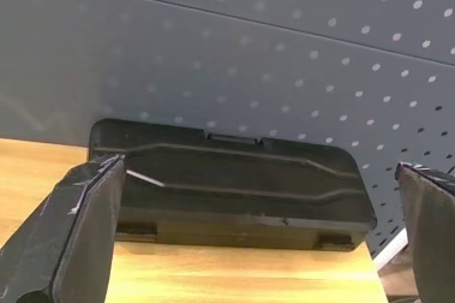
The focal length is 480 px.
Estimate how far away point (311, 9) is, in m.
0.29
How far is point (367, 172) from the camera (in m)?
0.41
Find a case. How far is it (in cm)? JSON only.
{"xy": [232, 198], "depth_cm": 30.5}
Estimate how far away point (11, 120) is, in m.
0.32
